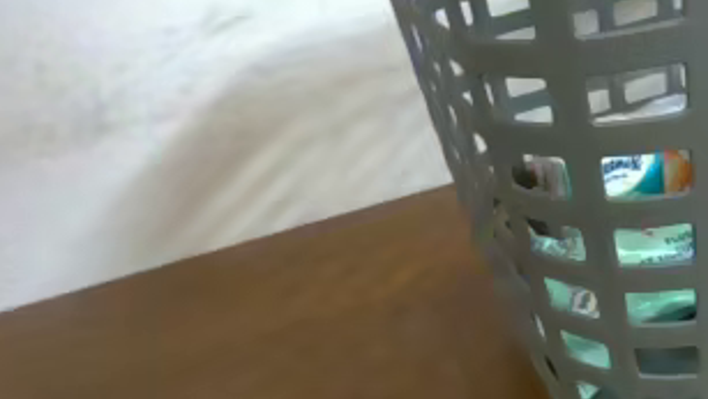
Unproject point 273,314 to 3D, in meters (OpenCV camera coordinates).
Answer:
(-0.054, 0.079, 0.518)

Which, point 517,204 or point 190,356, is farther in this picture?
point 190,356

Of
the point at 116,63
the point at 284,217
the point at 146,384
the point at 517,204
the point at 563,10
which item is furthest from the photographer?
the point at 284,217

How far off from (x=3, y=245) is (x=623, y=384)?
536 millimetres

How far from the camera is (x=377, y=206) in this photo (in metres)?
0.632

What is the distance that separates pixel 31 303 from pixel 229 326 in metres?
0.222

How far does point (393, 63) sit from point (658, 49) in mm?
428

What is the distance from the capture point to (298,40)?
583 mm

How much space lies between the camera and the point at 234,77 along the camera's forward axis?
590 millimetres

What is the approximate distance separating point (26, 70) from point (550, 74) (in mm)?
489

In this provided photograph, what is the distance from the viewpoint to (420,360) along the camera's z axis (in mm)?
419

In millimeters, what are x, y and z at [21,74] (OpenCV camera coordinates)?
(-233, -86, 583)

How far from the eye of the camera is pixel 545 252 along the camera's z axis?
8.89 inches

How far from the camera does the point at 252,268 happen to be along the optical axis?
0.593 meters

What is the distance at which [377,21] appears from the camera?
580mm

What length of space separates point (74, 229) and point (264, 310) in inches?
7.67

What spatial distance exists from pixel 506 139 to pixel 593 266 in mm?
45

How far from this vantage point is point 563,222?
0.210 m

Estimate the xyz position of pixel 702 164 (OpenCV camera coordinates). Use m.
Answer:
(0.089, -0.009, 0.184)

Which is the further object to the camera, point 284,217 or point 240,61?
point 284,217

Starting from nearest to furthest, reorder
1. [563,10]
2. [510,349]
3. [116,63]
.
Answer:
1. [563,10]
2. [510,349]
3. [116,63]

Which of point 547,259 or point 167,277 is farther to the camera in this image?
point 167,277

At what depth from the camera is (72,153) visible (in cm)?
60.6
